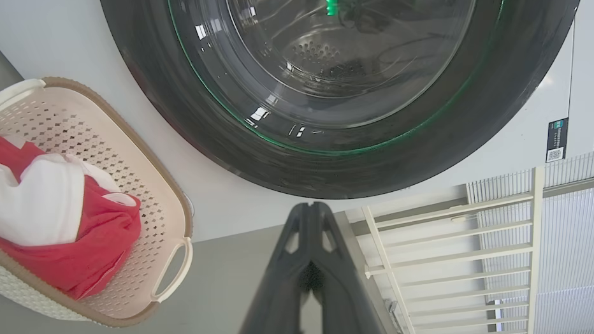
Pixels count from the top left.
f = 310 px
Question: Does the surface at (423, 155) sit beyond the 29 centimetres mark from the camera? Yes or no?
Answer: yes

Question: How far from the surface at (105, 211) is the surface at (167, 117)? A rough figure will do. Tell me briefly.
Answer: roughly 14 centimetres

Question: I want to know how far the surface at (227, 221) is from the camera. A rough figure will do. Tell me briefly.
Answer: Roughly 53 centimetres.

